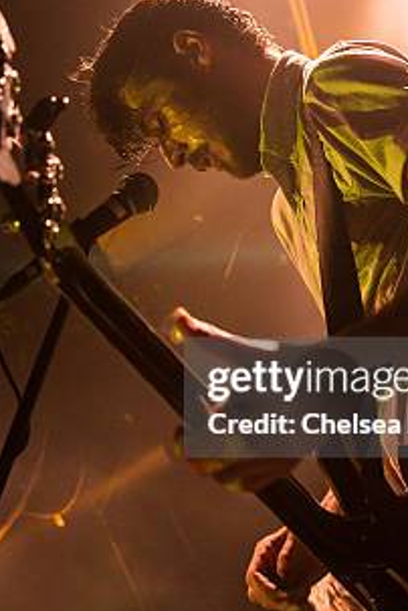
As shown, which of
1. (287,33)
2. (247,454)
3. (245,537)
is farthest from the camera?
(245,537)

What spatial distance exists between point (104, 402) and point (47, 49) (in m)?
1.85

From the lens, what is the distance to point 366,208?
4.65 feet

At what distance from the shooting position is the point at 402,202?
1.34 m

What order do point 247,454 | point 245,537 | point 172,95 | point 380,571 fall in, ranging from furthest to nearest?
point 245,537
point 172,95
point 380,571
point 247,454

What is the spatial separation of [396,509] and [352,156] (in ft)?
1.62

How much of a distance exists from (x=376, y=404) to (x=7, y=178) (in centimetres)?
55

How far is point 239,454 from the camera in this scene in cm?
90

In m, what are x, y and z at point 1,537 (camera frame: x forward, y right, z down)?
(4.89, -1.02, 1.17)

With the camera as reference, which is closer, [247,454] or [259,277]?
[247,454]

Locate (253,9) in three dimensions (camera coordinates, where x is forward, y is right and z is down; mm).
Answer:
(4125, 229, -1400)

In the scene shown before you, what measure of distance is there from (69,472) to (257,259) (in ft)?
4.91

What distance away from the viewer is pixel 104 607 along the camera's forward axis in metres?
4.95

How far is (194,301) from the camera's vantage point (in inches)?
183

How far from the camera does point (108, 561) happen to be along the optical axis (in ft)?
16.3

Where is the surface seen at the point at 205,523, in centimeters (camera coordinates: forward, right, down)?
(497, 1, 114)

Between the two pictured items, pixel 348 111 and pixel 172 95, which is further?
pixel 172 95

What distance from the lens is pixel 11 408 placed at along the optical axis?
15.8 ft

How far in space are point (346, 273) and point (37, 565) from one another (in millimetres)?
3956

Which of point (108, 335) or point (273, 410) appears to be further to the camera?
point (108, 335)

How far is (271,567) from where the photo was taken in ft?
5.85

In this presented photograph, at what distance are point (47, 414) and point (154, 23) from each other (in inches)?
130

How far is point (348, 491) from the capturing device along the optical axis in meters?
1.20
